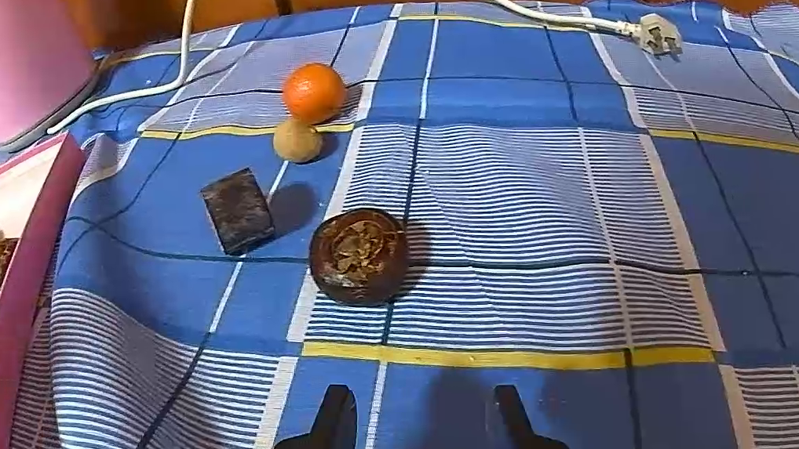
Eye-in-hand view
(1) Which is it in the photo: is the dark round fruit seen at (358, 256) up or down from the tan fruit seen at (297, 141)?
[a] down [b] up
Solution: a
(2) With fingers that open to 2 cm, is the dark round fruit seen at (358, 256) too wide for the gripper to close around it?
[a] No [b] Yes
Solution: b
